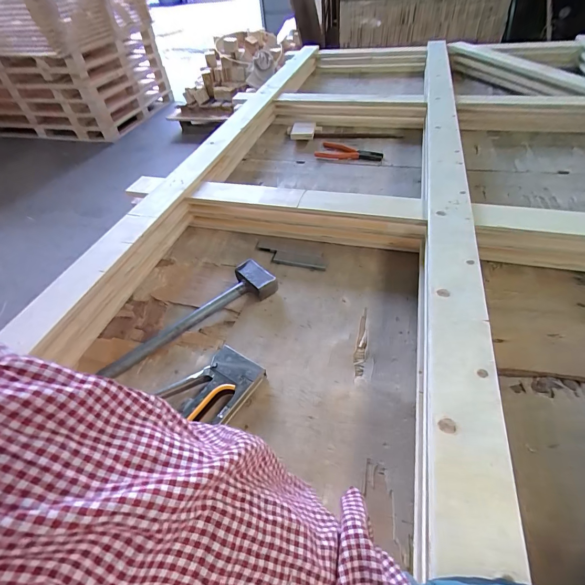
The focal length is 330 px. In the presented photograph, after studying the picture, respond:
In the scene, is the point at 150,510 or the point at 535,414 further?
the point at 535,414

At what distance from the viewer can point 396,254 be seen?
0.661 meters

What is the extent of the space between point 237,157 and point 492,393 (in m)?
0.841

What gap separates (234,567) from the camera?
159 mm

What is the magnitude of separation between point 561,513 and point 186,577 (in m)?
0.406

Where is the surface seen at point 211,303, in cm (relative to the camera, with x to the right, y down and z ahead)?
(-13.6, 1.8, 56.1)

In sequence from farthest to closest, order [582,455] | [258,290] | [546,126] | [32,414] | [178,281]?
[546,126]
[178,281]
[258,290]
[582,455]
[32,414]

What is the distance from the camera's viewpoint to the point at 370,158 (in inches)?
37.19

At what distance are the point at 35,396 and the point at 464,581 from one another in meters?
0.310

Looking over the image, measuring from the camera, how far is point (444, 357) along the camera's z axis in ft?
1.298

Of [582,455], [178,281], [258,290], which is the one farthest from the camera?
[178,281]

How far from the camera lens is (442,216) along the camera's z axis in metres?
0.592

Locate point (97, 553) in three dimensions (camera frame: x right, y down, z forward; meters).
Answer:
(-0.078, 0.105, 0.134)

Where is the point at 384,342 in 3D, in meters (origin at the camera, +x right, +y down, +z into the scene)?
(0.144, 0.078, 0.522)

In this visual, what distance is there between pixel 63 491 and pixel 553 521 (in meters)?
0.455

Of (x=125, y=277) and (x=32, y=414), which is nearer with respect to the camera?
(x=32, y=414)

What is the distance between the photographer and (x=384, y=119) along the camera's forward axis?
1.074 metres

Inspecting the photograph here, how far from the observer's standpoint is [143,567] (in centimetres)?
14.0

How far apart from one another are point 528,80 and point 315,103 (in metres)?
0.825

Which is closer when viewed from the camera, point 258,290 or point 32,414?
point 32,414

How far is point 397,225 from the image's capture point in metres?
0.627

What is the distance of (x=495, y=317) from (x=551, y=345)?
3.18 inches

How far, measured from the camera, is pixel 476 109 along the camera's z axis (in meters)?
1.044
